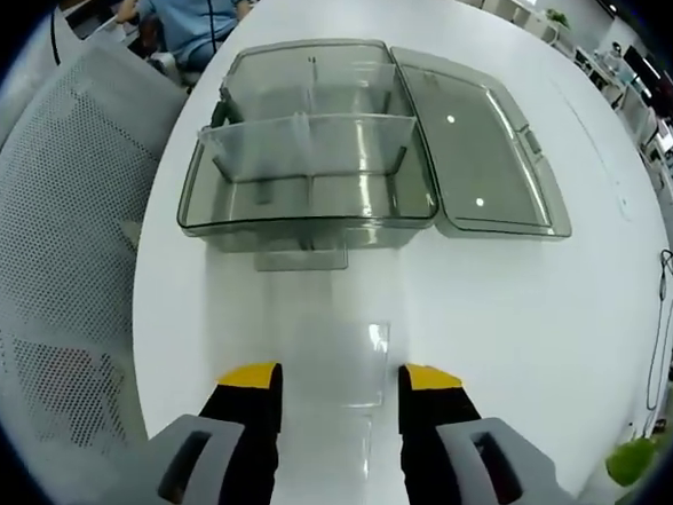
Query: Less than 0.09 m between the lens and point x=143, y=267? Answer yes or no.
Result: no
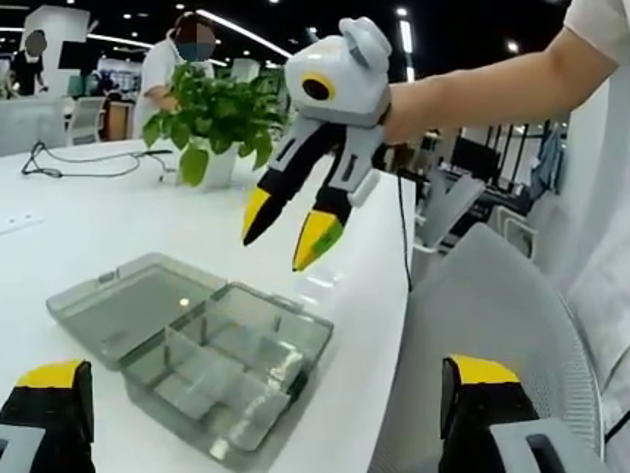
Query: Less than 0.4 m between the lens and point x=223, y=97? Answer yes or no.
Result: no
